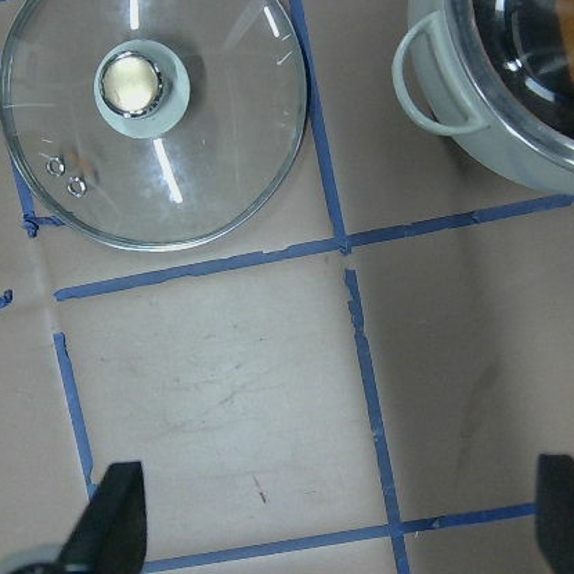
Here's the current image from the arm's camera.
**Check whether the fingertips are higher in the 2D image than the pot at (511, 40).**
no

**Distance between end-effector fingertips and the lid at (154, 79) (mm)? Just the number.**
340

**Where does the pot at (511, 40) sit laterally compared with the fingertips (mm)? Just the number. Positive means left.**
-141

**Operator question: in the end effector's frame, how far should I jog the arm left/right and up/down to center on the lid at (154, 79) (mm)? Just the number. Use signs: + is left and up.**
103, 140

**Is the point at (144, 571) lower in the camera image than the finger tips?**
yes

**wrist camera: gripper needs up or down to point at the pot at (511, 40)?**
up

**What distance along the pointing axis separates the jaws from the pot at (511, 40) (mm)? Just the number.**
294

